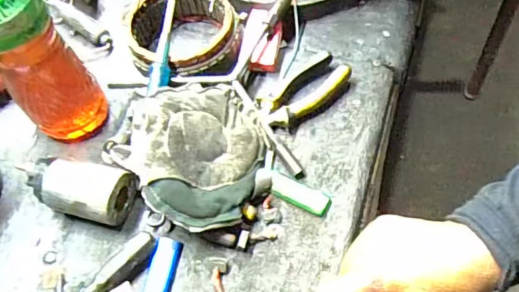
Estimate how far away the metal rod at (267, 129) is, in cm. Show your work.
Opposite edges: (231, 81), (302, 178)
Real size ≈ 13.0 cm
Apparent size = sqrt((302 - 231)^2 + (178 - 81)^2) = 120 px
Focal length ≈ 470 px
Distance from the camera = focal length * real size / apparent size = 470 * 13.0 / 120 = 50.9 cm
